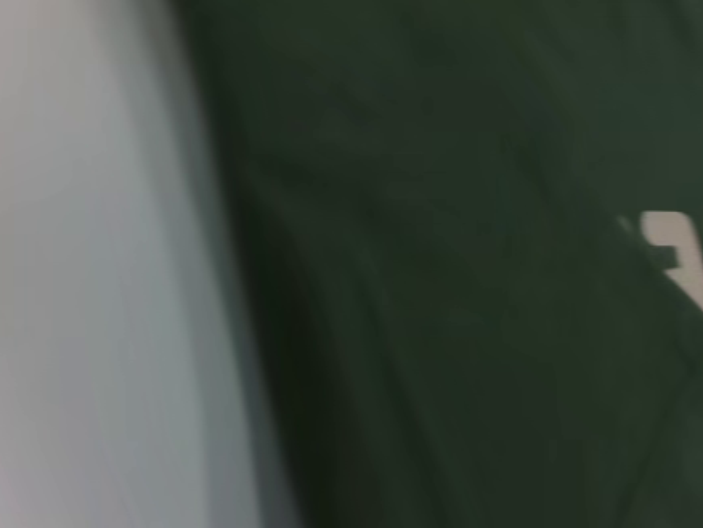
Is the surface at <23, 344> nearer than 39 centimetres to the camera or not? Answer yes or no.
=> Yes
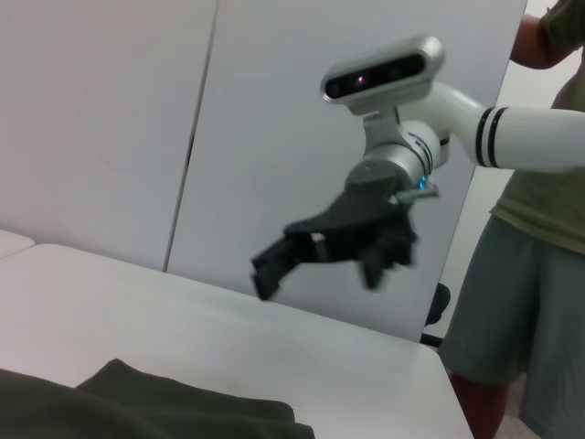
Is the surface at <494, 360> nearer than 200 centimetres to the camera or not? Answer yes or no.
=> Yes
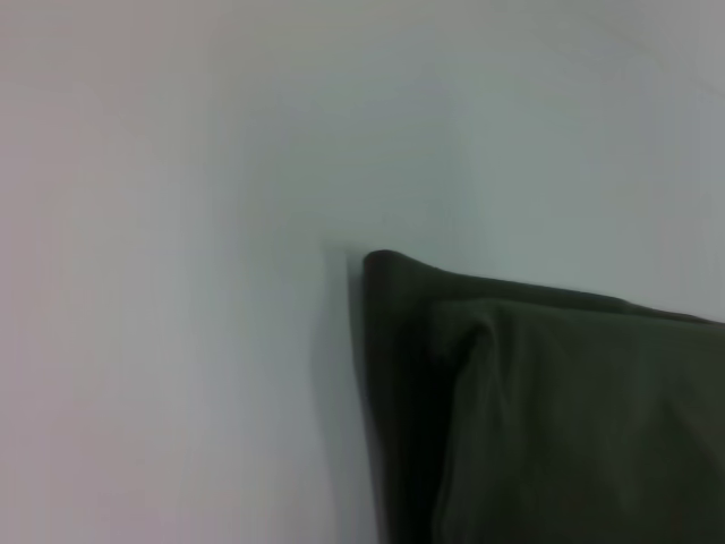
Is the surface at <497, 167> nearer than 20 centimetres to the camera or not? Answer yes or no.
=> No
